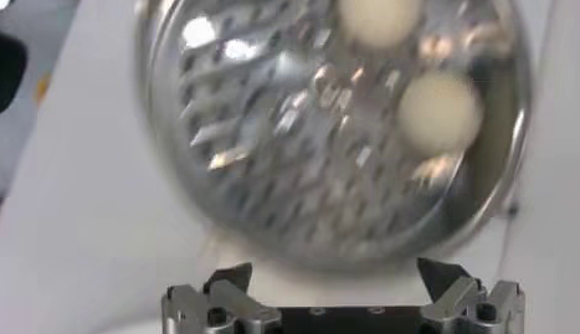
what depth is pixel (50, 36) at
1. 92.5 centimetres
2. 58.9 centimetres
1. 92.5 centimetres
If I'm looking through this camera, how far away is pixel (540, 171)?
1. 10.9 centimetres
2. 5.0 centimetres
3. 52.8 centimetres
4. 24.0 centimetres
3. 52.8 centimetres
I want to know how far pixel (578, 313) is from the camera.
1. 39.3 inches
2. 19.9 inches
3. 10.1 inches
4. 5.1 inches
2. 19.9 inches
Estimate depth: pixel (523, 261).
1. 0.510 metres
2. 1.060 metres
1. 0.510 metres
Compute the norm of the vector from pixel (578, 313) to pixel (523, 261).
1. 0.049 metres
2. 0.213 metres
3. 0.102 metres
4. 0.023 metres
3. 0.102 metres
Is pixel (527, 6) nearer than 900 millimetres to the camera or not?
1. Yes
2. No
1. Yes
